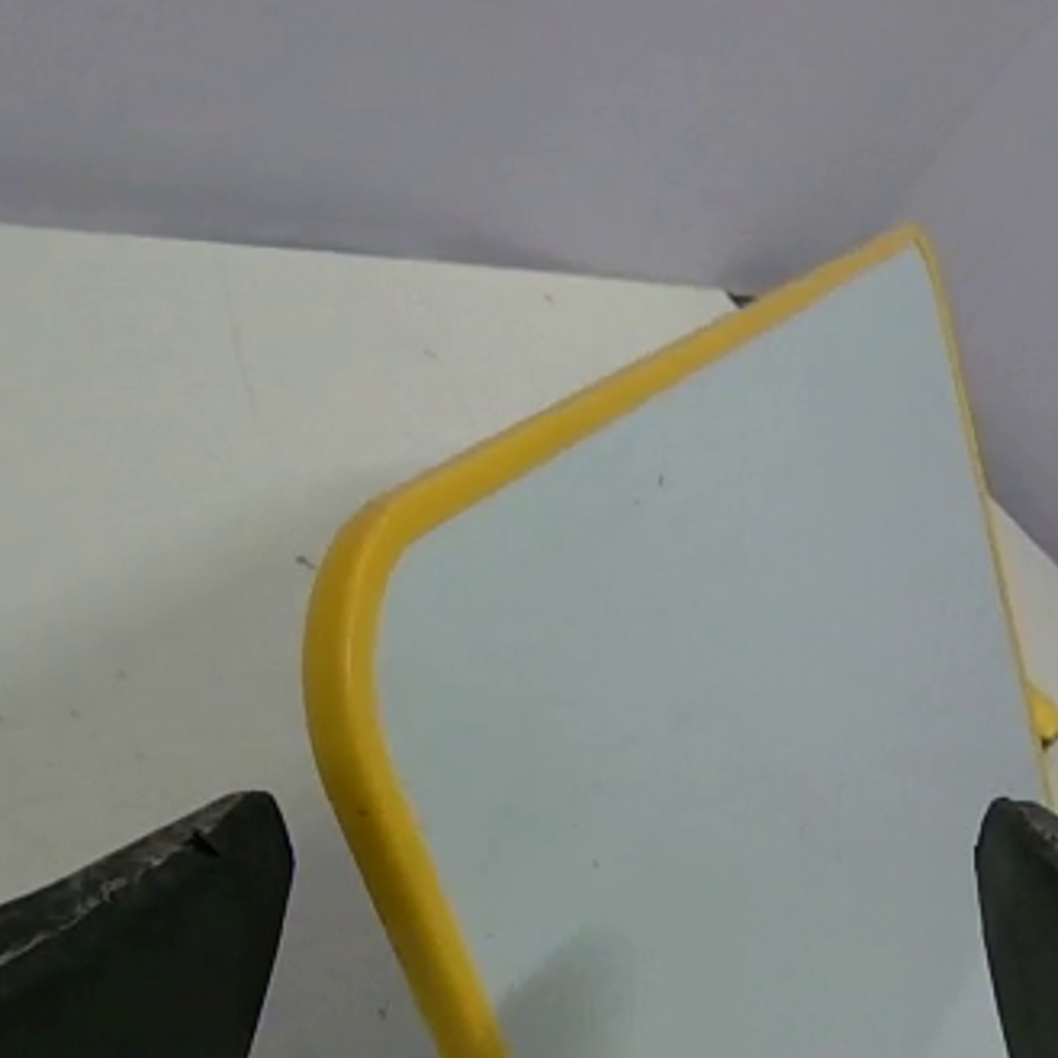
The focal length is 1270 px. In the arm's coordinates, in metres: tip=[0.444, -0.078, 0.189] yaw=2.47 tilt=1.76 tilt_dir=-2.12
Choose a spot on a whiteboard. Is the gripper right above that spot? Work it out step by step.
Whiteboard: pixel (699, 689)
Where the gripper would land: (530, 933)
Gap right in the image ≈ 0.023 m
Gap up in the image ≈ 0.063 m
Image right, in the arm's axes = (cos(yaw), sin(yaw)) = (cos(2.47), sin(2.47)) = (-0.783, 0.622)
Image up, in the arm's axes = (-sin(yaw), cos(yaw)) = (-0.622, -0.783)
Move = gap right × image right + gap up × image up = 0.023 × (-0.783, 0.622) + 0.063 × (-0.622, -0.783) = (-0.057, -0.035) m
Goal = tip + move = (0.444, -0.078) + (-0.057, -0.035) = (0.387, -0.113) m
Distance to move = √((-0.057)² + (-0.035)²) = 0.067 m
Lined up (within 0.02 m)? 0.067 ≥ 0.02, so no
